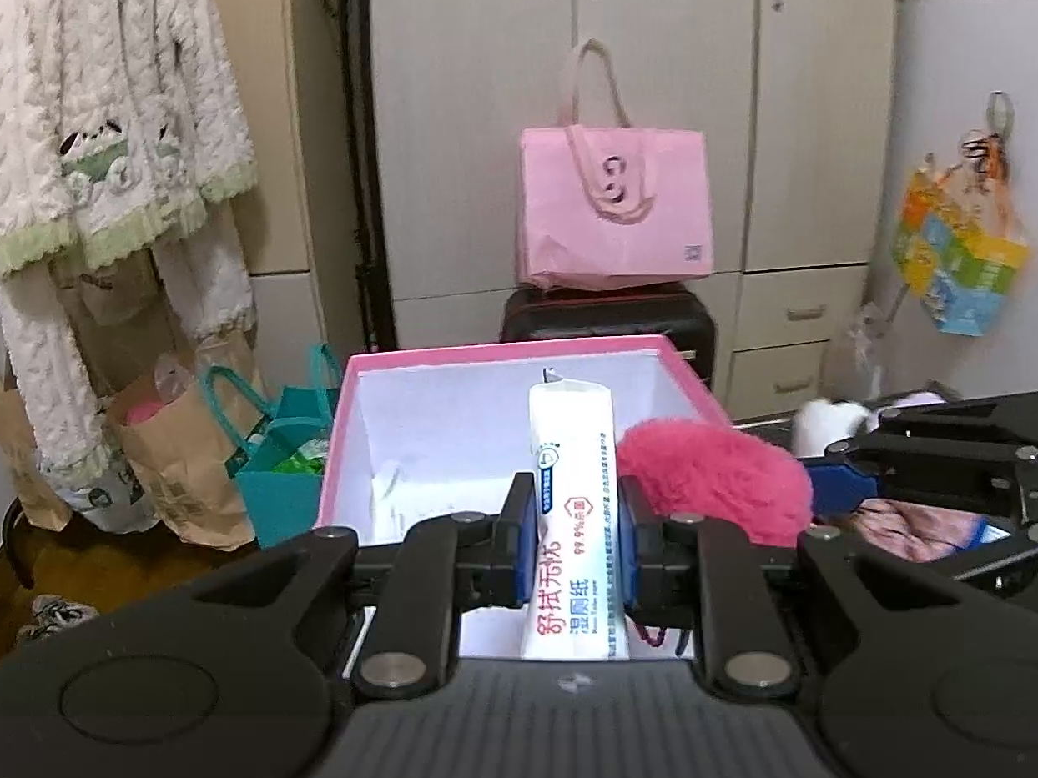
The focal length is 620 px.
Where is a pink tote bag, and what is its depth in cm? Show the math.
Position in the image: (616, 207)
Edge pixels: (521, 164), (705, 164)
Span in the image = 705 - 521 = 184 px
Actual span ≈ 31.3 cm
Depth = focal length × actual span / span in the image = 620 × 31.3 / 184 = 105.5 cm
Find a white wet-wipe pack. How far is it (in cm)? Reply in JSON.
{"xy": [574, 621], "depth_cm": 11.2}
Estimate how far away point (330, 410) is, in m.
1.108
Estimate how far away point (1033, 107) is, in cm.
76.6
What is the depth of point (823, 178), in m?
1.197
